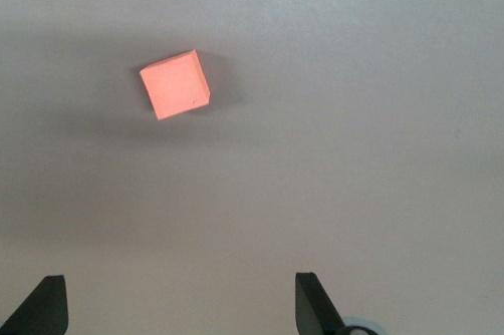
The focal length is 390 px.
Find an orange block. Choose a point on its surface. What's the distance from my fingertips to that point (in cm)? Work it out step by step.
Where the fingertips would meet: at (181, 280), depth ≈ 16.4 cm
Orange block: at (175, 81), depth ≈ 43.9 cm
Forward = object depth − fingertip depth = 43.9 − 16.4 = 27.5 cm
Right of the fingertips ≈ -2.6 cm
Down from the fingertips ≈ -12.4 cm
Total distance = √(forward² + right² + down²) = √(27.5² + (-2.6)² + (-12.4)²) = 30.3 cm
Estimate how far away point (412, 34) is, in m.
0.466
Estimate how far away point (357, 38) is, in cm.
47.0
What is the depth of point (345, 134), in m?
0.509
